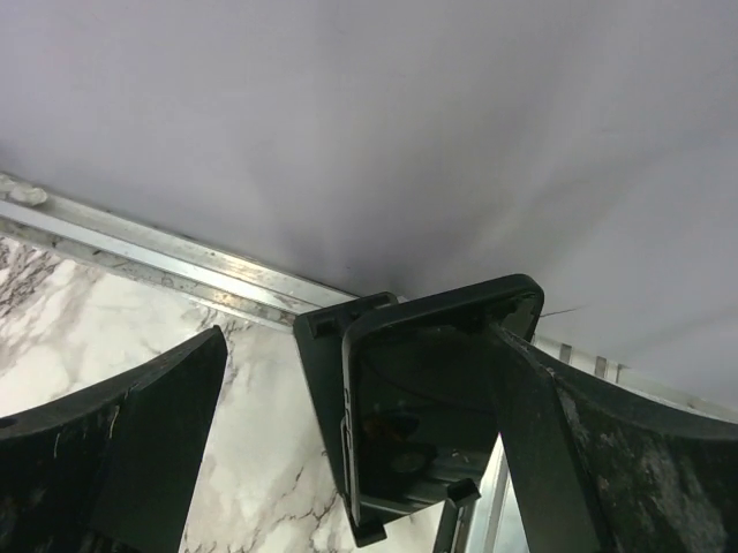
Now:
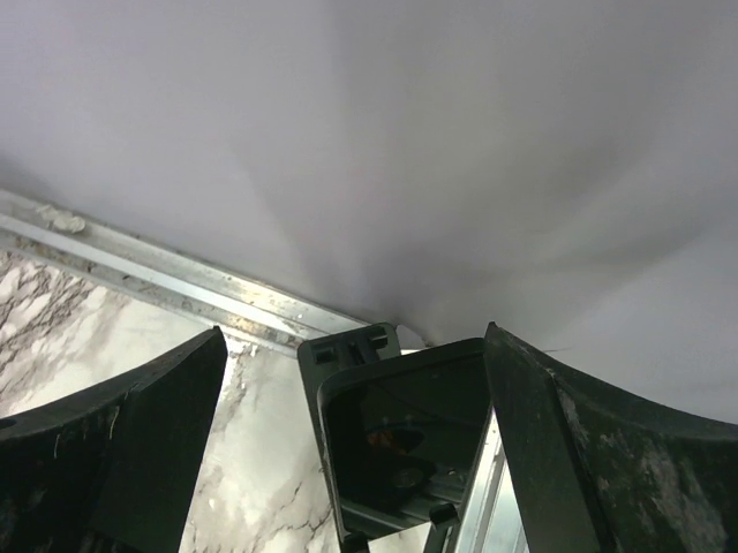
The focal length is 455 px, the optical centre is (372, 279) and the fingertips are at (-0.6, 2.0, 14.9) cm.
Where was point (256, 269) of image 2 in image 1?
[242, 244]
